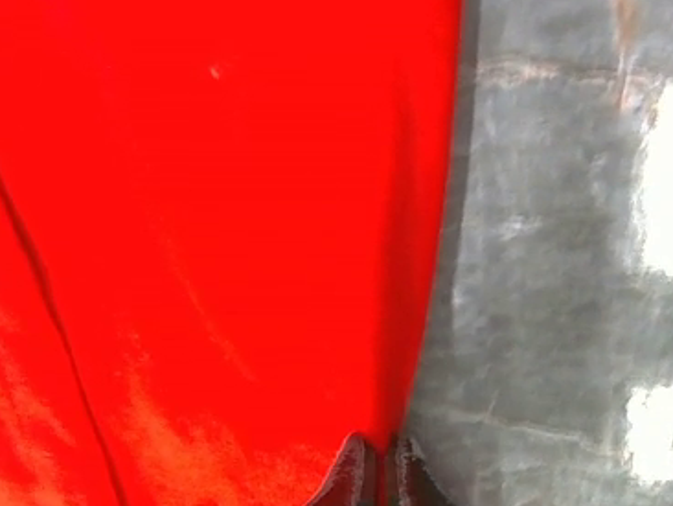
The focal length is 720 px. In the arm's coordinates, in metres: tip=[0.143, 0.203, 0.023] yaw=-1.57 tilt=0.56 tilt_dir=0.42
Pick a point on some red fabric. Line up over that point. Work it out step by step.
Red fabric: pixel (208, 94)
Where the gripper would land: (395, 426)
Offset right in the image ~ -0.035 m
Offset up in the image ~ 0.069 m
Image right, in the arm's axes = (cos(yaw), sin(yaw)) = (cos(-1.57), sin(-1.57)) = (0.001, -1.000)
Image up, in the arm's axes = (-sin(yaw), cos(yaw)) = (1.000, 0.001)
Move = offset right * image right + offset up * image up = -0.035 * (0.001, -1.000) + 0.069 * (1.000, 0.001) = (0.069, 0.035) m
Goal = tip + move = (0.143, 0.203) + (0.069, 0.035) = (0.212, 0.238) m
Distance to move = sqrt(0.069**2 + 0.035**2) = 0.077 m
Lined up before moving (within 0.02 m)? 0.077 >= 0.02, so no
